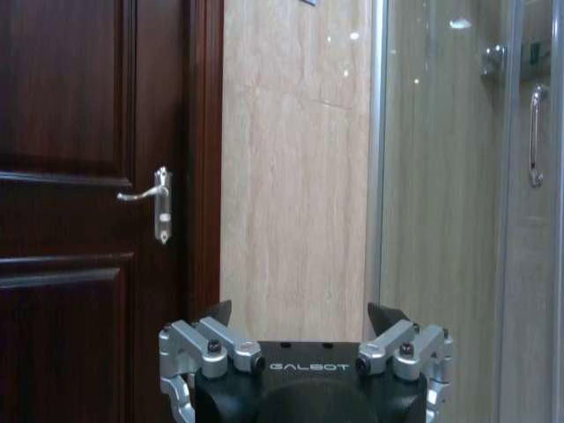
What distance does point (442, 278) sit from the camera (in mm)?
716

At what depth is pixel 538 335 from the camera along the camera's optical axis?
56.2 cm

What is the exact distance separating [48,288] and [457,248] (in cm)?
95.0

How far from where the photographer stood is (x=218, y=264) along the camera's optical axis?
0.688 meters

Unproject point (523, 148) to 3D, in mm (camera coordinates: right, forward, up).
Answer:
(484, 578, 101)

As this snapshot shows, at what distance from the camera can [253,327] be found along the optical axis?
2.449 feet

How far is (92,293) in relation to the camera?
0.670m

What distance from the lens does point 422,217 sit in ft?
2.527

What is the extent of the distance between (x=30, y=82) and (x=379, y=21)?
0.924 meters

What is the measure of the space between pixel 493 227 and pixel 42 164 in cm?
100.0

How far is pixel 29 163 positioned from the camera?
0.620 m

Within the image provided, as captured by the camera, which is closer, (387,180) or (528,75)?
(528,75)

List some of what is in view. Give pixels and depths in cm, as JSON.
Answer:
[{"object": "metal handle", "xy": [157, 201], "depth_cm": 70.8}]

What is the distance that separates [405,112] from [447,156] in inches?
6.62

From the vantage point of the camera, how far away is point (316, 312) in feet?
2.743

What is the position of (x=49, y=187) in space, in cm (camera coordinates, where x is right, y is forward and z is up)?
(-52.7, 63.2, 4.6)

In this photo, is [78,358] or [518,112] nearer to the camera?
[518,112]
